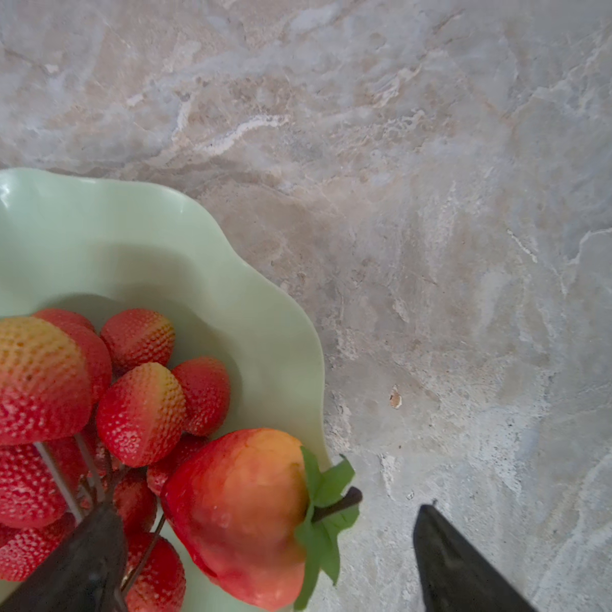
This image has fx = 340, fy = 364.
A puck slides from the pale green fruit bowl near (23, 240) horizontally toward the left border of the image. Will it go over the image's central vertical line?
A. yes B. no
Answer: B
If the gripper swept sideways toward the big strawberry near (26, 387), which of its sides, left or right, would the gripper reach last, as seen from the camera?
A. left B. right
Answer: A
